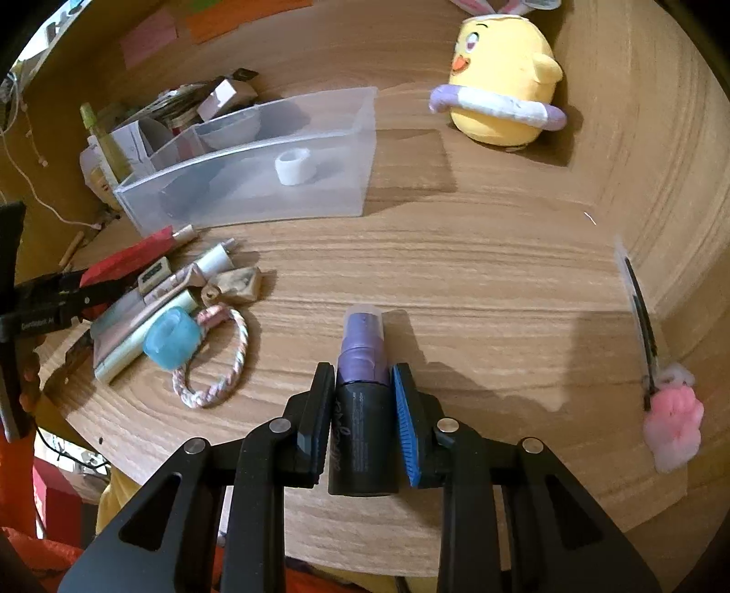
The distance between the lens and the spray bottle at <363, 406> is 95 mm.
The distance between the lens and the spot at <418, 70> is 300 mm.
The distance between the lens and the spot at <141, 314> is 160 mm.
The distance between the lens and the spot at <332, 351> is 147 mm.
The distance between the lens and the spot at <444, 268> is 171 mm.
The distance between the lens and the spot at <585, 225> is 181 mm.
